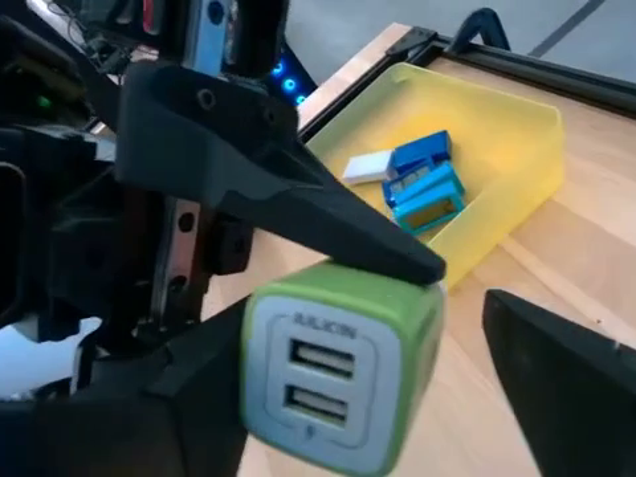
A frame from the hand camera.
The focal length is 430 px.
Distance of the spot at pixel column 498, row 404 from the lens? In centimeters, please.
28.6
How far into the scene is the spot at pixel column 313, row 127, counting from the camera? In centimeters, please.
64.4
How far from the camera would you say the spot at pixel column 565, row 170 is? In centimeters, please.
36.3
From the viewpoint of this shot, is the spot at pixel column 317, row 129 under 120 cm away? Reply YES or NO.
YES
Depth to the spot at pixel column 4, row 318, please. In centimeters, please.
12.8
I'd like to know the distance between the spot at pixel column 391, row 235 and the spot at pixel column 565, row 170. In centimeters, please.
34.0
